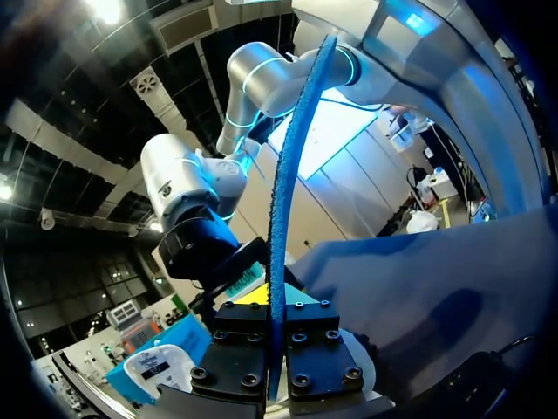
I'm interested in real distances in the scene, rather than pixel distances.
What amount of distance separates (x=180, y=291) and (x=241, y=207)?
154.0cm

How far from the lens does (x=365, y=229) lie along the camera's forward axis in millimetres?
2101

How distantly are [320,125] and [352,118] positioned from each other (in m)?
0.349

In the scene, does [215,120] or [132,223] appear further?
[132,223]

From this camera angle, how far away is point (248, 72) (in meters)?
0.294

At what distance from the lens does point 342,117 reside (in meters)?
1.606

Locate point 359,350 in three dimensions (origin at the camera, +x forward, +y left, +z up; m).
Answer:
(0.093, -0.057, -0.096)

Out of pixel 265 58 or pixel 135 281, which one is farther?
pixel 135 281

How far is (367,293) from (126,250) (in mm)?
8408

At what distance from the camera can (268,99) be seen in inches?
12.18

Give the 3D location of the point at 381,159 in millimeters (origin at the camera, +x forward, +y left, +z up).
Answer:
(2221, -1460, 766)

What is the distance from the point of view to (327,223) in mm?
2103

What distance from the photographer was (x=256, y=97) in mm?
318

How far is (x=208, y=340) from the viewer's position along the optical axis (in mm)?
536

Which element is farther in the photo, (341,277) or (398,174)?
(398,174)

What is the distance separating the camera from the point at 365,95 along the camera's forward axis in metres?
0.406

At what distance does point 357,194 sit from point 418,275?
2174 millimetres

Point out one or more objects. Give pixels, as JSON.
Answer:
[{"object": "insole", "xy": [284, 219]}]
